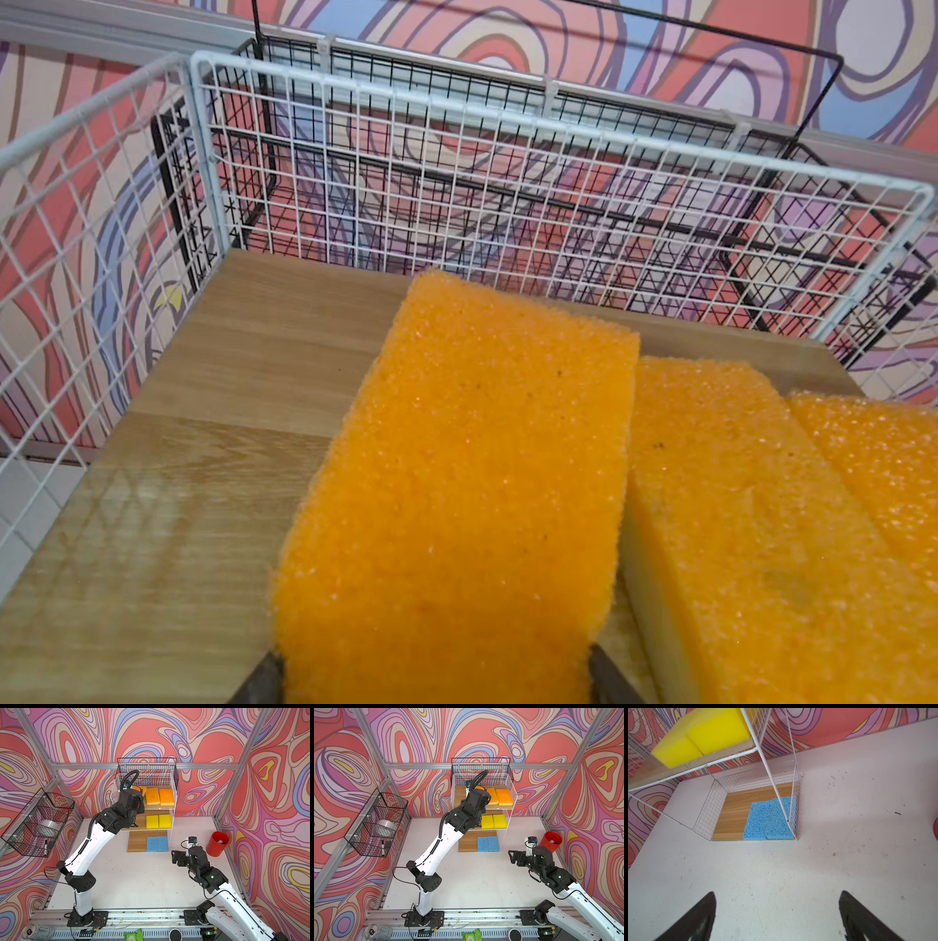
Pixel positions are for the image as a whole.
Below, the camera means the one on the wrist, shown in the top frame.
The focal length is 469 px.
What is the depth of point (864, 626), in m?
0.101
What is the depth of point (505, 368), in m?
0.119
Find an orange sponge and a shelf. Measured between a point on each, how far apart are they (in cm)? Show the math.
Orange sponge: pixel (455, 483), depth ≈ 9.8 cm
Shelf: pixel (193, 513), depth ≈ 12.5 cm
Offset in the image plane ≈ 7.0 cm
Depth offset = 12.5 - 9.8 = 2.7 cm
Straight-line distance = sqrt(offset in the image plane^2 + depth offset^2) = sqrt(7.0^2 + 2.7^2) = 7.5 cm
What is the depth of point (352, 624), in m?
0.082
